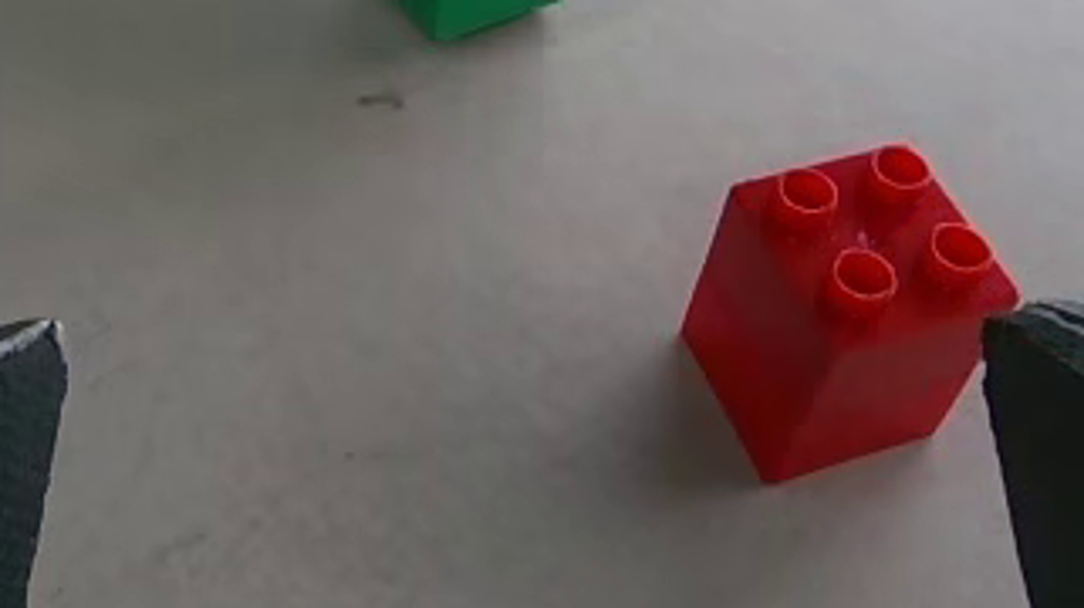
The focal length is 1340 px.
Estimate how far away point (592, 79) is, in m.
0.256
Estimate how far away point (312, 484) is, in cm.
19.6
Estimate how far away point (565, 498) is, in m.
0.197
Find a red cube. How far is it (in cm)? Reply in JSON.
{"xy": [845, 295], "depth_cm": 17.6}
